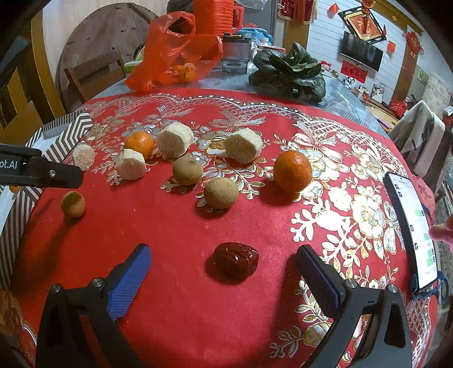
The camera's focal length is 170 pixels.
- What does the dark red date measure across? Give it in cm. Return JSON.
- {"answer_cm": 2.8}
